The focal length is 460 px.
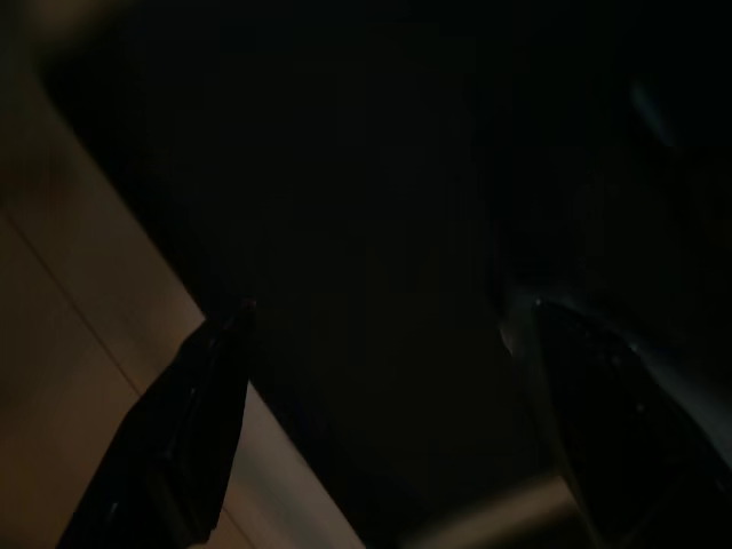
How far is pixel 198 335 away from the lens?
9.2cm

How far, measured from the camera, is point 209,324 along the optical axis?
0.320 ft

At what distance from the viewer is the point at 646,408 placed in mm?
72

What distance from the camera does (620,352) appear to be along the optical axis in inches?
3.27

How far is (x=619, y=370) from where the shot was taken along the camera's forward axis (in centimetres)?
7.9

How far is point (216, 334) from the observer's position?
92mm

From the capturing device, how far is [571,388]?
3.61 inches

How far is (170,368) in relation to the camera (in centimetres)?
8.4
